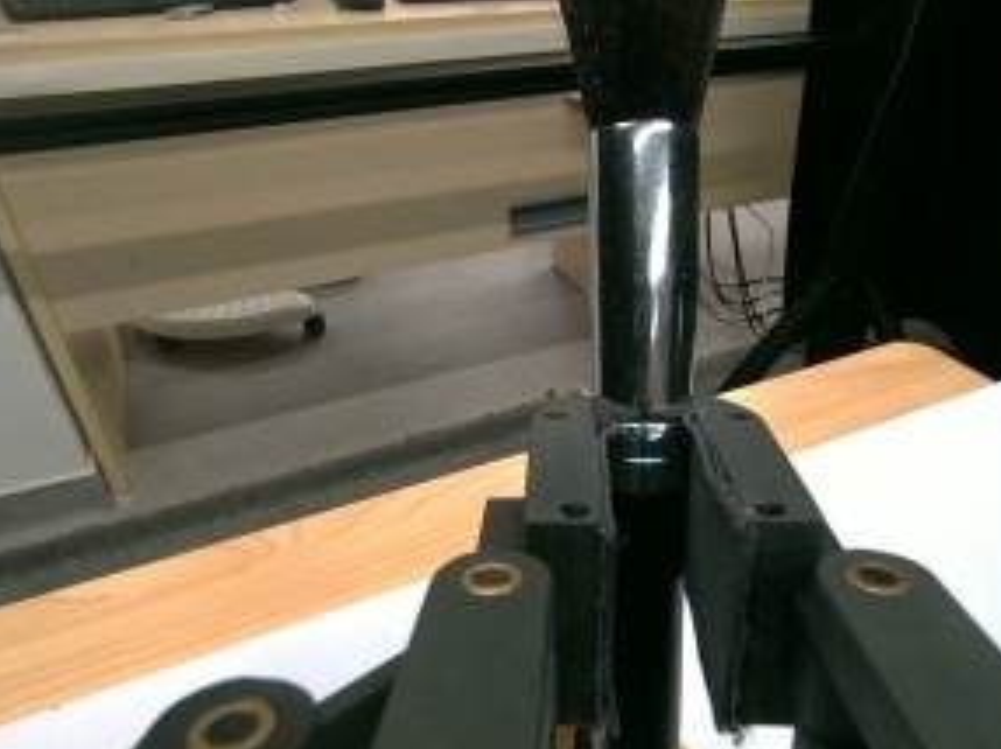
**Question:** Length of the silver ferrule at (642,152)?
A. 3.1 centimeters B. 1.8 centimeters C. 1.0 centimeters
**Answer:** A

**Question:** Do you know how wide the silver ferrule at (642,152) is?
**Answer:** 1.1 centimeters

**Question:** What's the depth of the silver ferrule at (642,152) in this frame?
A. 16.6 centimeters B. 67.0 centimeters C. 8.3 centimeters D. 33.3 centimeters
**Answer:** C

